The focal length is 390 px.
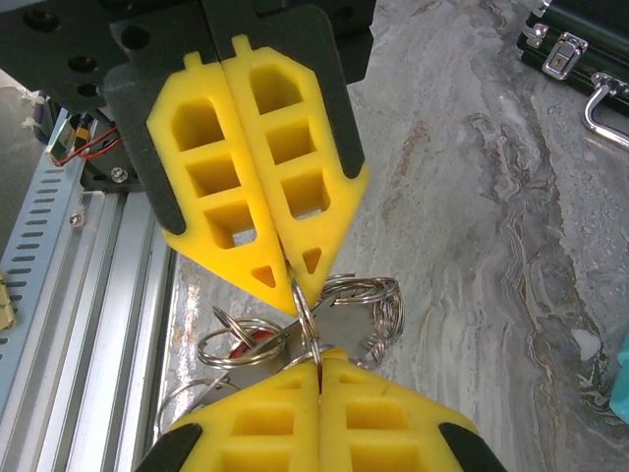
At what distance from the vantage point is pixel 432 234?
0.31 meters

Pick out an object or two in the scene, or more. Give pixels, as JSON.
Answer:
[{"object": "keyring", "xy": [378, 296]}]

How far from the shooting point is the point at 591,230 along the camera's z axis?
0.31 metres

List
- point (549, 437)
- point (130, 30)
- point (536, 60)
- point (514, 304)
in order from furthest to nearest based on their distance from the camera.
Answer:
1. point (536, 60)
2. point (514, 304)
3. point (549, 437)
4. point (130, 30)

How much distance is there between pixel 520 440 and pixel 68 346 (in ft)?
1.00

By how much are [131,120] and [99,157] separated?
0.30 metres

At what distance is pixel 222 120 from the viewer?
3.41 inches

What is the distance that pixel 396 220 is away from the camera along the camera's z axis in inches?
12.39

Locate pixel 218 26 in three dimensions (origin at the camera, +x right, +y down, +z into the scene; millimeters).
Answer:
(-22, -47, 84)

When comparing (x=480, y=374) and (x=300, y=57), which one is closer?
(x=300, y=57)

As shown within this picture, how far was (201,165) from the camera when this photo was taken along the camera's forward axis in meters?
0.09

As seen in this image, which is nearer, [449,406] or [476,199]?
[449,406]

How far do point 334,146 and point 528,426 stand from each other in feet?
0.80

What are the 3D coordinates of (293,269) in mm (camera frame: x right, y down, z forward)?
(-6, 8, 95)

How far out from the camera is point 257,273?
9.6 centimetres

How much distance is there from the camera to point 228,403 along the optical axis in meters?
0.07

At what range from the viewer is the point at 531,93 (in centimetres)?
38.8

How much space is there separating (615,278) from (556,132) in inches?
5.93
